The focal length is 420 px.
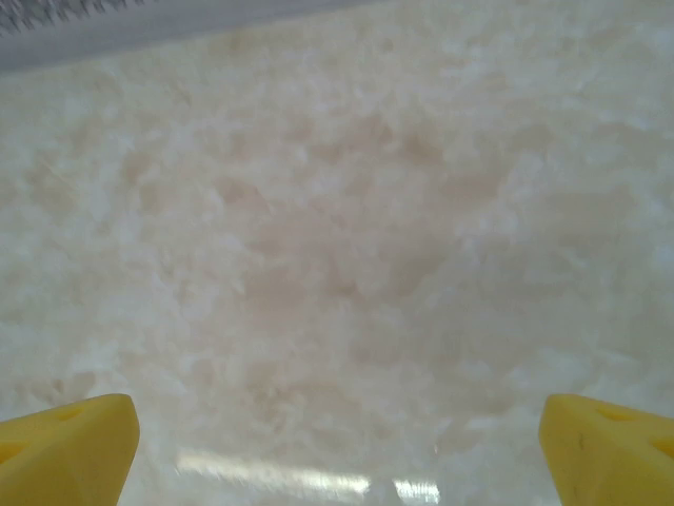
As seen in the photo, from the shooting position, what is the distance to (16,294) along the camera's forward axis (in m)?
0.354

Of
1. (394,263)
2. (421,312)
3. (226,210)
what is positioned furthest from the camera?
(226,210)

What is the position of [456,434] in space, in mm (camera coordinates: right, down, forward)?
(65, 97, 226)

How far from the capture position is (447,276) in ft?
0.887

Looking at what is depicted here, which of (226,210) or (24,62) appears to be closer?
(226,210)

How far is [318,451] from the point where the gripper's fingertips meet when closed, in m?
0.164

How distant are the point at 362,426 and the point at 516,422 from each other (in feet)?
0.277

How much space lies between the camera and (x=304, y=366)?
0.867 ft

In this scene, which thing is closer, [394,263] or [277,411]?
[277,411]

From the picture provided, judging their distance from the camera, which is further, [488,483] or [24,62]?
[24,62]

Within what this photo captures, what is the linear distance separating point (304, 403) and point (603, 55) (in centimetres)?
34.9

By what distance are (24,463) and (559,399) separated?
0.320 ft

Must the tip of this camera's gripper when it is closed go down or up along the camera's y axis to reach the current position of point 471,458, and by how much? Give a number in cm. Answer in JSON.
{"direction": "down", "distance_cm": 7.2}

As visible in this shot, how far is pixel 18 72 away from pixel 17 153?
0.169 metres

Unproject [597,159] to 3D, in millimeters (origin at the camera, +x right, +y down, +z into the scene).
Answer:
(180, -68, 284)

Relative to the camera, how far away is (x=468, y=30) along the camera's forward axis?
37.6cm

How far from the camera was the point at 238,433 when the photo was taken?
25.4 centimetres

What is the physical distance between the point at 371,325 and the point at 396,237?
66 mm

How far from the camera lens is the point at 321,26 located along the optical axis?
1.414ft

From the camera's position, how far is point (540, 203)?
0.914 ft

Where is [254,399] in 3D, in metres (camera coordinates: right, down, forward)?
(-0.053, 0.090, 0.262)

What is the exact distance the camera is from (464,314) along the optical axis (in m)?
0.256

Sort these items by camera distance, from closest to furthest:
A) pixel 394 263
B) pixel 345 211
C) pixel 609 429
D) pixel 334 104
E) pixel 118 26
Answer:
pixel 609 429 → pixel 394 263 → pixel 345 211 → pixel 334 104 → pixel 118 26

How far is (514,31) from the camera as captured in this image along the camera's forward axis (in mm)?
362

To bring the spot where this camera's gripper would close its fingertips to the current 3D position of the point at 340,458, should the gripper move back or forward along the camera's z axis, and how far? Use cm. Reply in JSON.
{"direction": "forward", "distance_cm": 14.1}

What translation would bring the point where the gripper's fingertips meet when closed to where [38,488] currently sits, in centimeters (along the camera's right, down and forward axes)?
(-4.8, 0.1, -2.9)

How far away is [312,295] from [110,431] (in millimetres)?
206
